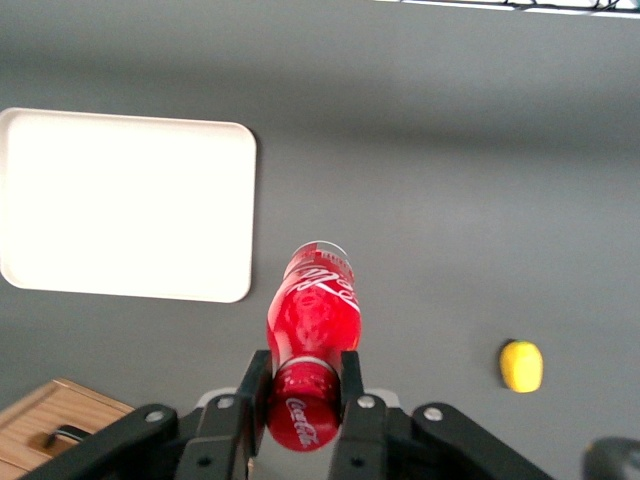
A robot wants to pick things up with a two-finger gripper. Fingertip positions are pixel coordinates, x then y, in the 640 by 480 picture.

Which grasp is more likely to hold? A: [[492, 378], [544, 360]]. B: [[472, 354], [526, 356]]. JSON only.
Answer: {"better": "A", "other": "finger_hits_object"}

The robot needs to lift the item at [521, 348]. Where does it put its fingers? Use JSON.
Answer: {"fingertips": [[490, 363], [544, 366]]}

